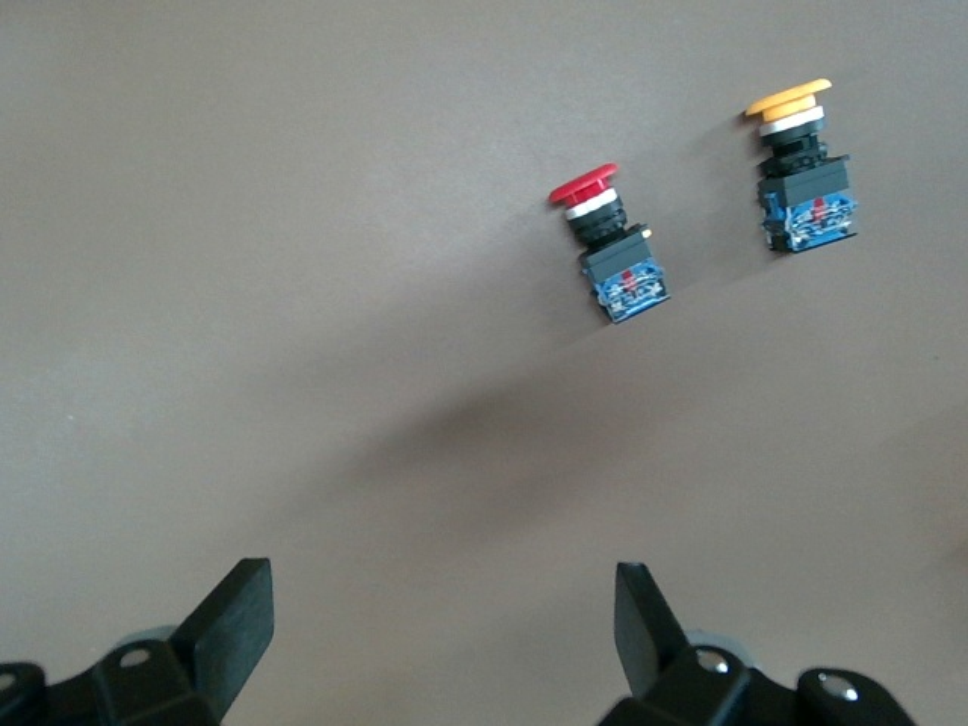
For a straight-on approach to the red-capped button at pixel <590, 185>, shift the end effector six centimetres right and thirteen centimetres up.
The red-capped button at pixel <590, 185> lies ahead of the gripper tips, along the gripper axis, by fifteen centimetres.
